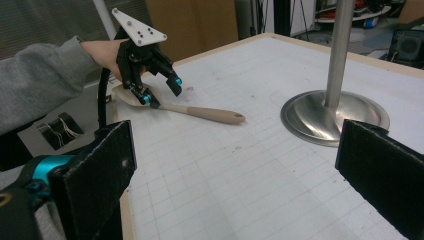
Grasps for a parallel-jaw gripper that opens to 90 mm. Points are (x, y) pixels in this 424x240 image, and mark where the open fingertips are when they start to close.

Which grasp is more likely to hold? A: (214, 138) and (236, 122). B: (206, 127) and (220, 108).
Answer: B

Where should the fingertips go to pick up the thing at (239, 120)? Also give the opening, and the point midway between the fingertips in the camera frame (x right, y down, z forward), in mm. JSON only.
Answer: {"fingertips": [[177, 118], [197, 105]], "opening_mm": 50, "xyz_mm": [-46, -15, 419]}

